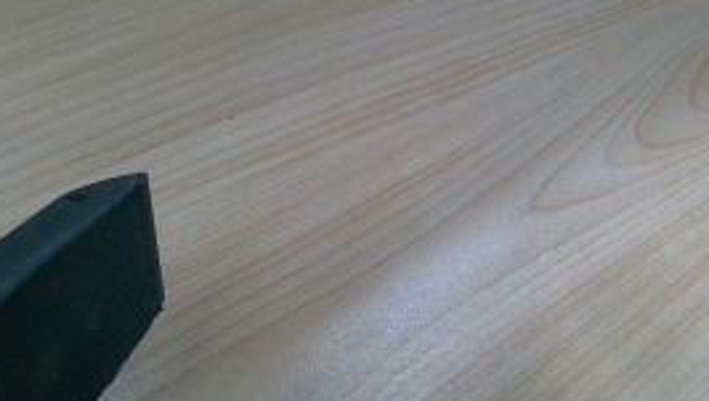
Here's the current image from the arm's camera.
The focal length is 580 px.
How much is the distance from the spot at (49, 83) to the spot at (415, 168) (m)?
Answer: 0.124 metres
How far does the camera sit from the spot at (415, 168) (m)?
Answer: 0.174 metres
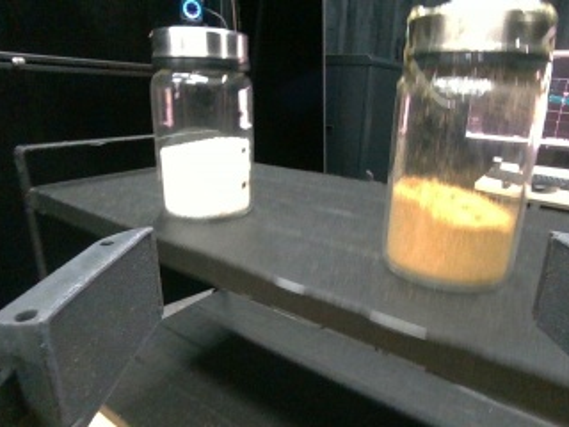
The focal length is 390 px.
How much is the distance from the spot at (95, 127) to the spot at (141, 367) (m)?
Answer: 0.887 metres
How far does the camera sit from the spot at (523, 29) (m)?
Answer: 0.130 metres
